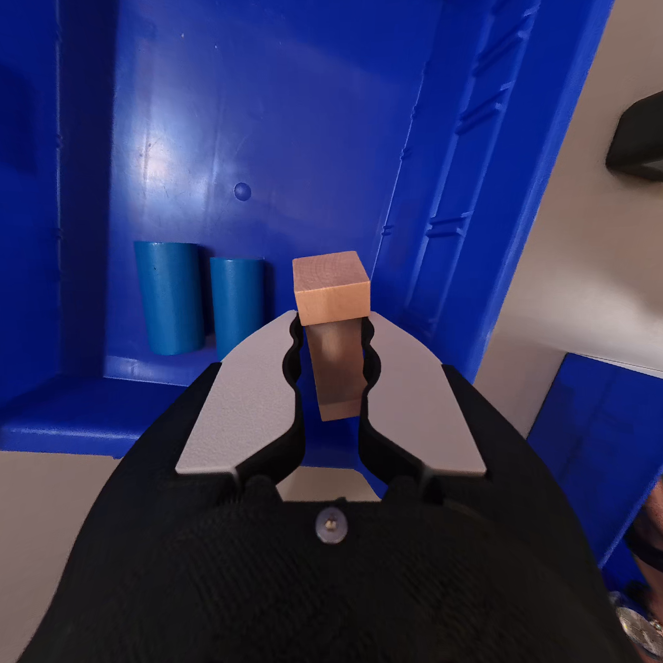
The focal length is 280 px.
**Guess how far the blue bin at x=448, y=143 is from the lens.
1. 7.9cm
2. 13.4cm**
2. 13.4cm

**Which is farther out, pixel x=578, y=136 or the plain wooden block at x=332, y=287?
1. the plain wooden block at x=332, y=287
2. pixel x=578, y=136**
2. pixel x=578, y=136

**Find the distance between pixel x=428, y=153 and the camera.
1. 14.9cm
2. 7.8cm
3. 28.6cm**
1. 14.9cm

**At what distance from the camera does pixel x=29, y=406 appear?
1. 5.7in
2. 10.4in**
1. 5.7in

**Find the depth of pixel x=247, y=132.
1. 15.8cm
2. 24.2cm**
1. 15.8cm

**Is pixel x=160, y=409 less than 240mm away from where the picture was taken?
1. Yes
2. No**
1. Yes

